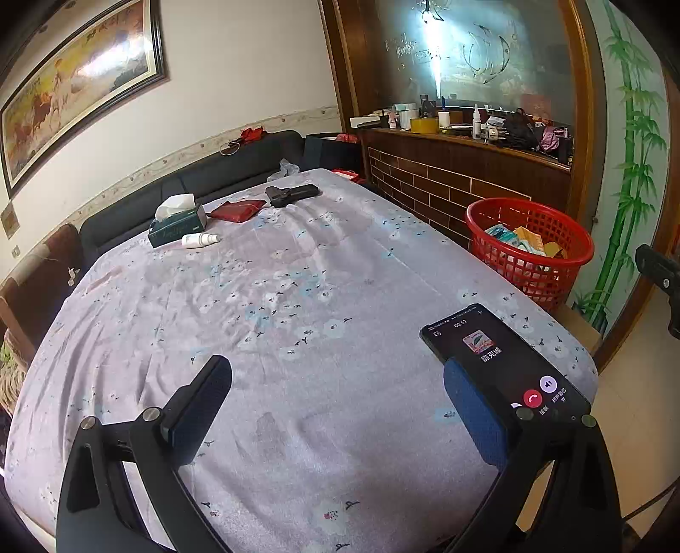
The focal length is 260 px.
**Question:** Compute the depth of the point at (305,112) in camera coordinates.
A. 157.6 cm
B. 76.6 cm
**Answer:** A. 157.6 cm

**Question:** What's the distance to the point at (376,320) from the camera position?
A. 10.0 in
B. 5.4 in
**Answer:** A. 10.0 in

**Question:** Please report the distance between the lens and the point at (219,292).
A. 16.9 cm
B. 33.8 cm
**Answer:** B. 33.8 cm

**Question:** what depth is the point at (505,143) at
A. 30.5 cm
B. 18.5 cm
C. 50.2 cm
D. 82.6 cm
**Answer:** C. 50.2 cm

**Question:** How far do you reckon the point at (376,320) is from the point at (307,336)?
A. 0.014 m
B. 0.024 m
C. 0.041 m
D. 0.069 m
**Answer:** D. 0.069 m

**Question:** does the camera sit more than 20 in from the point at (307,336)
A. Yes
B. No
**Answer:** B. No

